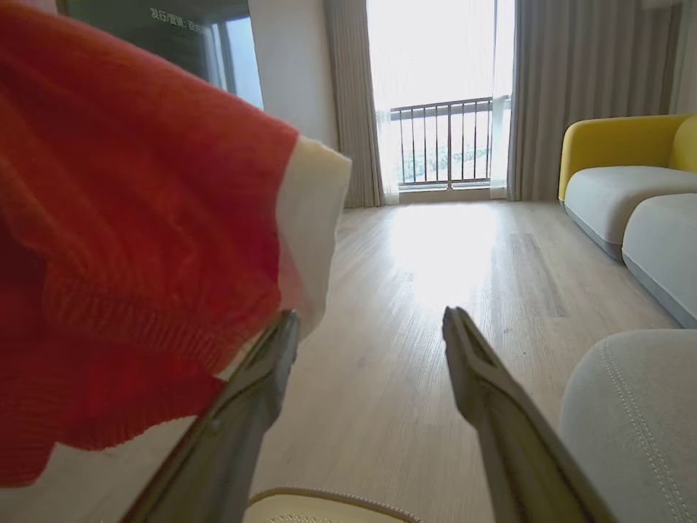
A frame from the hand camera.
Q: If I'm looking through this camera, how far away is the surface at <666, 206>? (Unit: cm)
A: The surface at <666, 206> sits about 112.9 centimeters away.
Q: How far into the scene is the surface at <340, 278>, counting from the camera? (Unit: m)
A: Estimated at 1.745 meters.
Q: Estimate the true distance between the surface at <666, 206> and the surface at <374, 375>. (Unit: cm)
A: Approximately 111.6 centimeters.
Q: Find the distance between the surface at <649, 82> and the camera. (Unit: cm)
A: That's 268.3 centimeters.
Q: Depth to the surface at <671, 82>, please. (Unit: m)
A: Maybe 2.635 meters.
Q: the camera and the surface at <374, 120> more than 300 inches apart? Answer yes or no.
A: no
